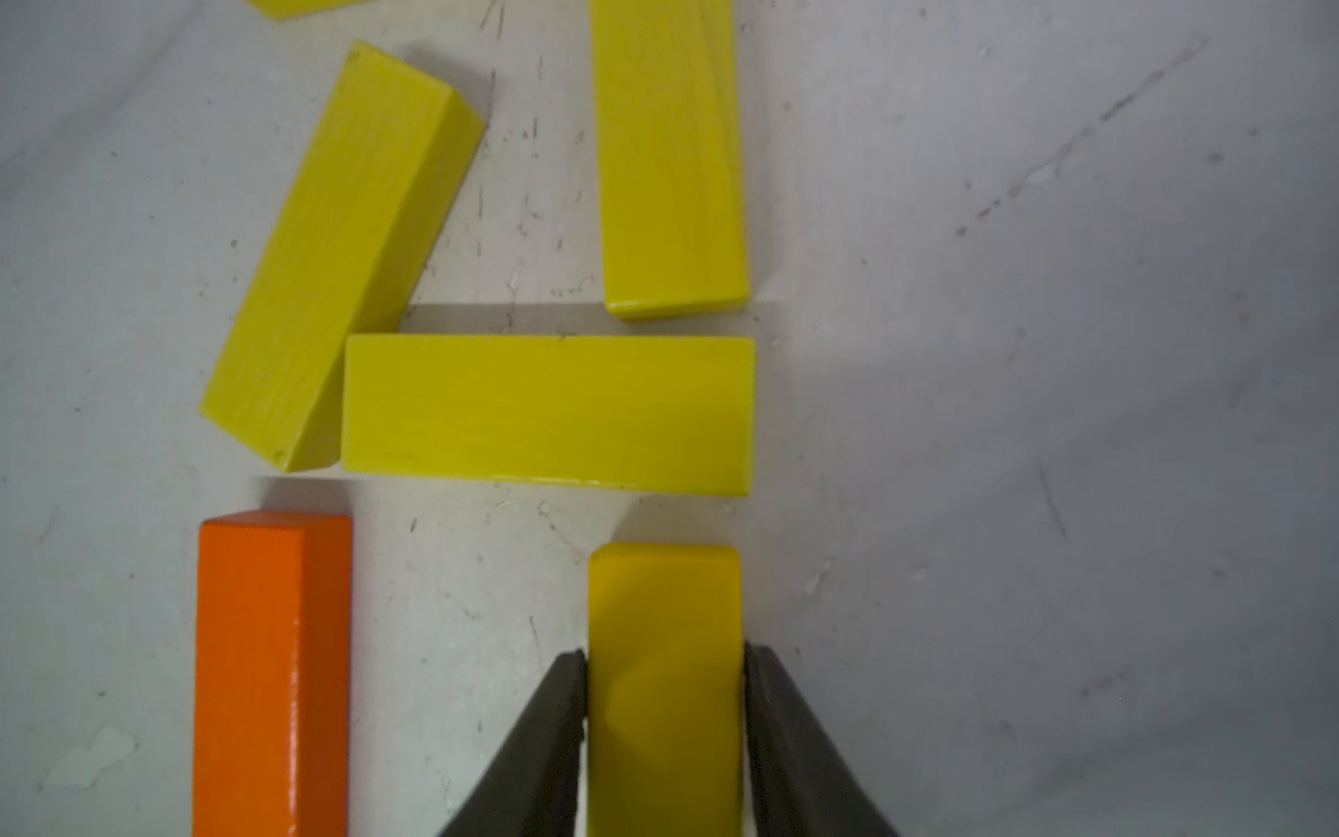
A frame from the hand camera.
Question: What's the physical length of the tilted block @ (x=339, y=254)? No need to be exact.
Answer: 9 cm

Question: What would a ruler say the cross block @ (x=547, y=414) is, lengthwise? No need to be exact.
Answer: 9 cm

Question: Length of the straight line joining the tilted block @ (x=339, y=254) and the orange block @ (x=273, y=674)? No need to be exact.
Answer: 9 cm

